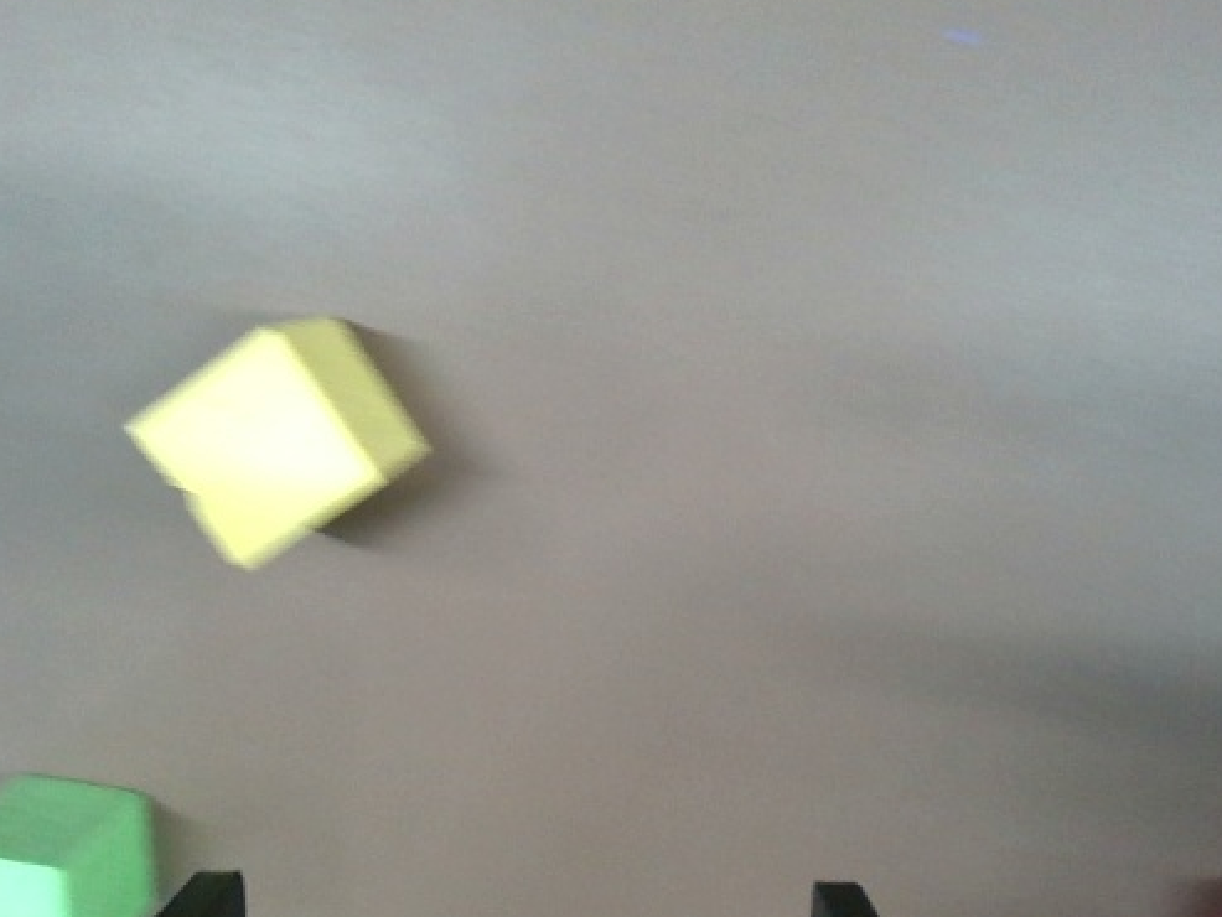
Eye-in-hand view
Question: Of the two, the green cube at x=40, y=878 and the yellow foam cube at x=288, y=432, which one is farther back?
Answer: The farther one is the green cube.

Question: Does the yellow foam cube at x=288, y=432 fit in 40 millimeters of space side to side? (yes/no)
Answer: No.

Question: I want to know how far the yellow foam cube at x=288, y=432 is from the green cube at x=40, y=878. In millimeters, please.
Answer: Roughly 218 millimeters in a straight line.

